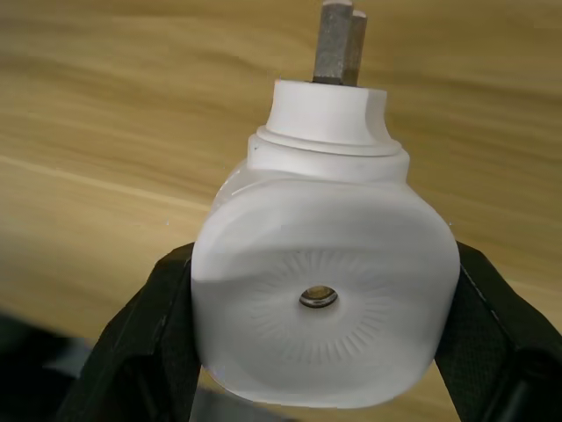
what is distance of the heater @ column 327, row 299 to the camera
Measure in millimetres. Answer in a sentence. The distance from the camera to the heater @ column 327, row 299 is 78 mm.
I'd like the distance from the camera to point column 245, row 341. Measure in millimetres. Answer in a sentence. The depth of point column 245, row 341 is 76 mm.
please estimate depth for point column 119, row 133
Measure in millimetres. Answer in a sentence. The range from the camera to point column 119, row 133 is 196 mm.
